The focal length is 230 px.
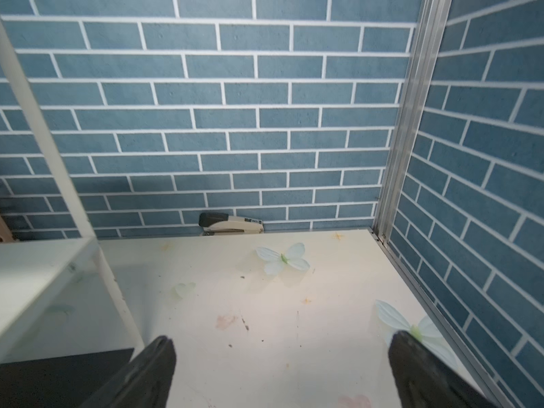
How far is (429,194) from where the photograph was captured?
0.433m

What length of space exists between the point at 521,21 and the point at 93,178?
751mm

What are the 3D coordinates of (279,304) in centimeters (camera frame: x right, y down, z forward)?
(1.2, 14.8, 35.7)

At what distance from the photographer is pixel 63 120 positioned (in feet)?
1.519

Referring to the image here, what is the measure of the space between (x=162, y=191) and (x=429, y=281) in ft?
1.908

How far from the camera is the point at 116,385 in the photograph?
6.6 centimetres

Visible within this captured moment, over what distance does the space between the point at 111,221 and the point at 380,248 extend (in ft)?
2.039

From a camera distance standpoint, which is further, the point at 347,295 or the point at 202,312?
the point at 347,295

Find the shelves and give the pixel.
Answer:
(0, 282)

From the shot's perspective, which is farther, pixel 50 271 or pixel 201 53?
pixel 201 53

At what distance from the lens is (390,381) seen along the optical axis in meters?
0.264

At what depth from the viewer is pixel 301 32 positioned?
39.9 centimetres

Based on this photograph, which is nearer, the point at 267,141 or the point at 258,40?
the point at 258,40

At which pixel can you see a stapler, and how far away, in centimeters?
(230, 224), 51.7 centimeters

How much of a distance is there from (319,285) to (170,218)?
375 millimetres

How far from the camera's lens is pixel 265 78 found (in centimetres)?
42.9

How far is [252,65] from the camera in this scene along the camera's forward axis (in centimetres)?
42.0

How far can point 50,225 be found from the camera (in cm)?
53.7

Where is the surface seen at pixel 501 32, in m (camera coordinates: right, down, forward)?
(0.304, -0.213, 0.306)
